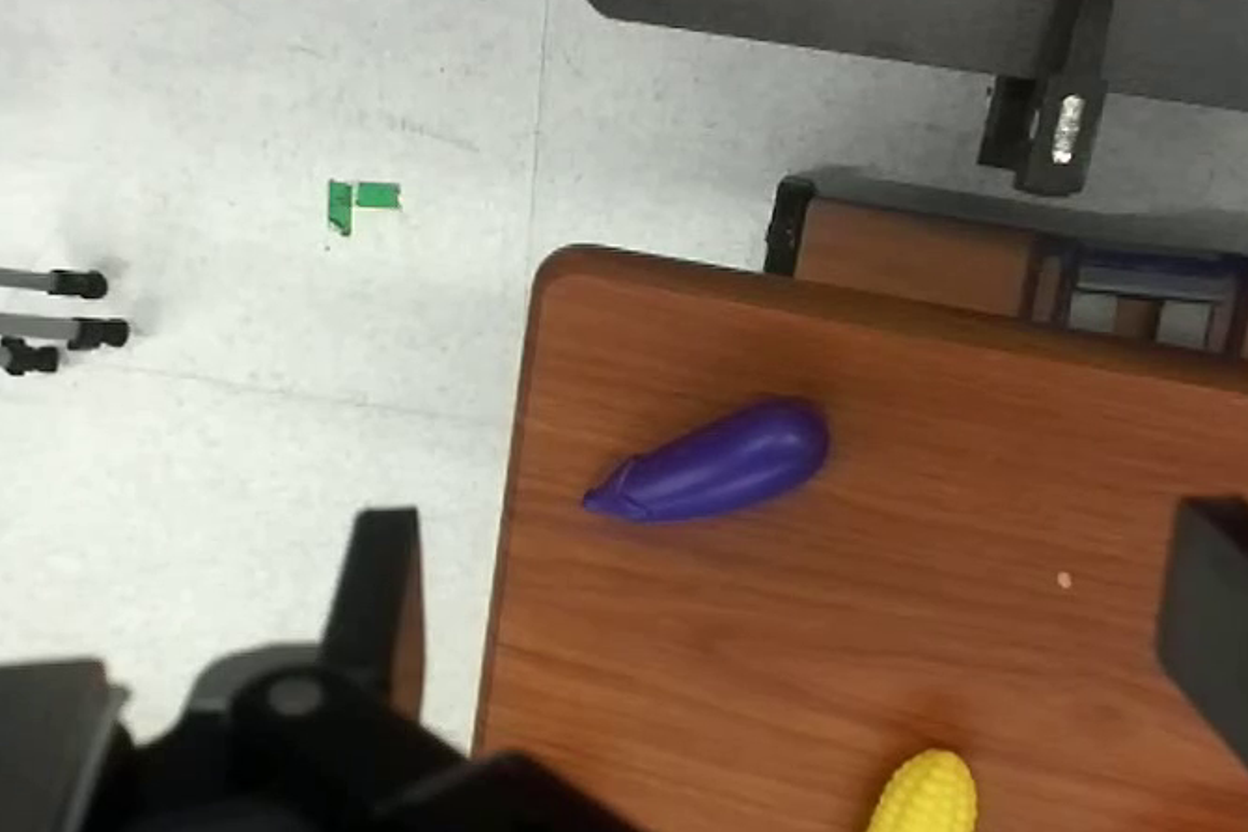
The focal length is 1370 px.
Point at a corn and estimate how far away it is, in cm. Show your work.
Position in the image: (928, 804)
Edges: (878, 798), (979, 805)
Span in the image = √((979 - 878)² + (805 - 798)²) = 101 px
True span ≈ 3.3 cm
Depth = focal length · true span / span in the image = 1370 · 3.3 / 101 = 44.8 cm
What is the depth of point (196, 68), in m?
1.350
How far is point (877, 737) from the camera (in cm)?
49.5
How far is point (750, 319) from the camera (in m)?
0.469
